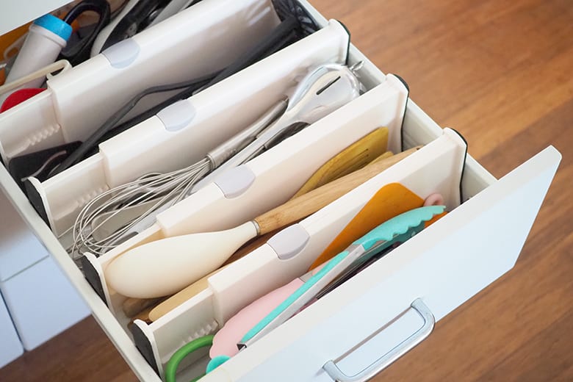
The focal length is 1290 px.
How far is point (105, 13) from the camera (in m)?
1.263
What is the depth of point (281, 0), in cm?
124.8
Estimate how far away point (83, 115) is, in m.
1.187
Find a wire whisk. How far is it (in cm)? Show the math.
Position in the image: (131, 199)
Edges: (70, 250), (208, 161)
Size in pixels = √((208 - 70)² + (250 - 161)²) = 164 px
Physical size ≈ 14.7 cm
Distance = focal length · physical size / size in pixels = 1290 · 14.7 / 164 = 115.6 cm
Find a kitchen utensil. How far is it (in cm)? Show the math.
Position in the image: (217, 244)
Edges: (111, 286), (417, 148)
Size in pixels = √((417 - 111)² + (286 - 148)²) = 336 px
Physical size ≈ 28.6 cm
Distance = focal length · physical size / size in pixels = 1290 · 28.6 / 336 = 109.8 cm
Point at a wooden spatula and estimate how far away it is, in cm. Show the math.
Position in the image: (349, 160)
Edges: (293, 196), (387, 135)
Size in pixels = √((387 - 293)² + (196 - 135)²) = 112 px
Physical size ≈ 10.3 cm
Distance = focal length · physical size / size in pixels = 1290 · 10.3 / 112 = 118.6 cm
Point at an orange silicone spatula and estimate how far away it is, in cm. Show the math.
Position in the image: (372, 217)
Edges: (309, 268), (409, 190)
Size in pixels = √((409 - 309)² + (268 - 190)²) = 127 px
Physical size ≈ 11.1 cm
Distance = focal length · physical size / size in pixels = 1290 · 11.1 / 127 = 112.7 cm
